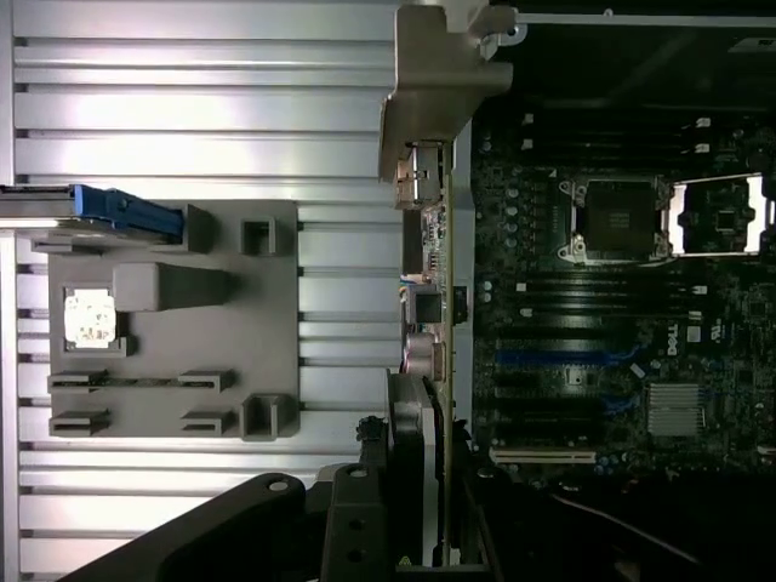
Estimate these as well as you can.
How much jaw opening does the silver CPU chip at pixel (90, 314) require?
4.4 centimetres
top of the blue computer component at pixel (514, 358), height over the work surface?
1.9 centimetres
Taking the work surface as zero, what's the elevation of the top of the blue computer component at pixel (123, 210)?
16.5 centimetres
